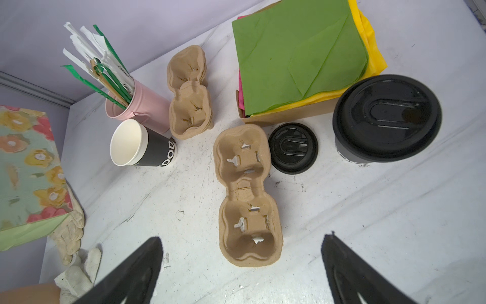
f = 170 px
Query: Which side edge of the image is the takeout coffee at pixel column 386, row 118 not nearer to than the loose black lid at pixel column 293, row 149, right or left?
[A] right
[B] left
Result: [B] left
Query: If this image were shown on a transparent display and viewed from its front, is the takeout coffee at pixel column 386, row 118 to the left or right of the loose black lid at pixel column 293, row 149?
[A] left
[B] right
Result: [B] right
